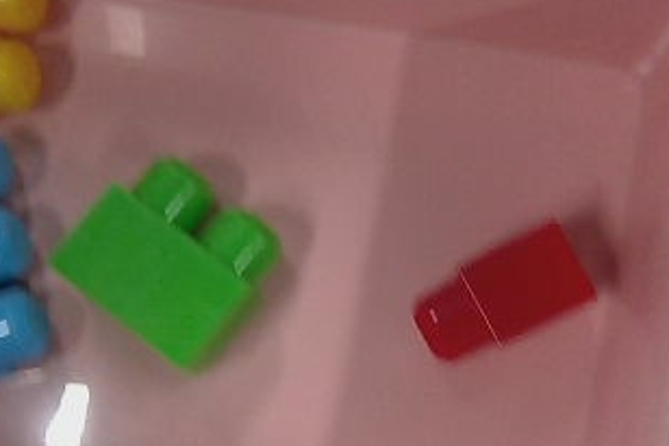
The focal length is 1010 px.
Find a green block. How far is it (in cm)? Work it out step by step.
Pixel: (177, 275)
Endpoints: (97, 200), (244, 312)
Apparent size = √((244 - 97)² + (312 - 200)²) = 185 px
Actual size ≈ 6.8 cm
Depth = focal length · actual size / apparent size = 1010 · 6.8 / 185 = 37.1 cm
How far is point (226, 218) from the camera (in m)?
0.381
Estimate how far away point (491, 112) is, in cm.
38.8
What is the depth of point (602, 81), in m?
0.385
